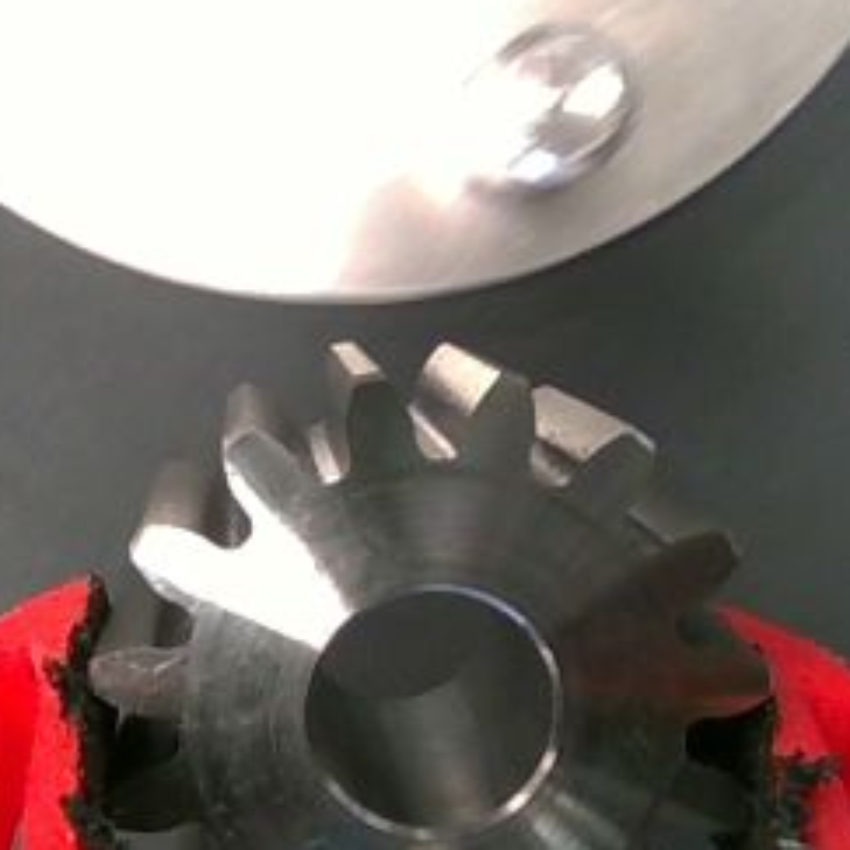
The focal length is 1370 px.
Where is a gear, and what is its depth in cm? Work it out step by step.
Location: (421, 680)
Edges: (150, 586), (718, 824)
Size in pixels = sqrt((718 - 150)**2 + (824 - 586)**2) = 616 px
Physical size ~ 3.8 cm
Distance = focal length * physical size / size in pixels = 1370 * 3.8 / 616 = 8.5 cm
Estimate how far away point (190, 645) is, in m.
0.084
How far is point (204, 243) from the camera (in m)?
0.150
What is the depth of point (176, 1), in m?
0.149
